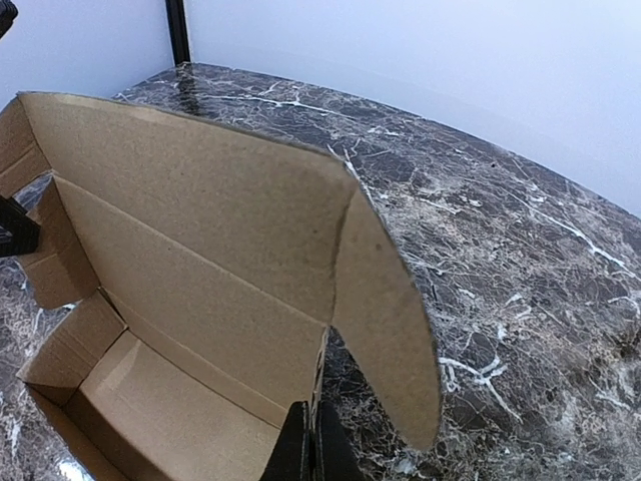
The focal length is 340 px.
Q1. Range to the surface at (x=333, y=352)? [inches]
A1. 9 inches.

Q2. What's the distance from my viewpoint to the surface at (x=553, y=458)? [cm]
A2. 17 centimetres.

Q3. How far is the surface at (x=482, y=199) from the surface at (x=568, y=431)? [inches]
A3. 10 inches.

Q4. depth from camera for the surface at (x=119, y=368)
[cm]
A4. 21 centimetres.

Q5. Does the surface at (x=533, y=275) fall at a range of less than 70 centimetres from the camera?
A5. Yes.

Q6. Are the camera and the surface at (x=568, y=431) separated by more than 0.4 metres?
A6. No.

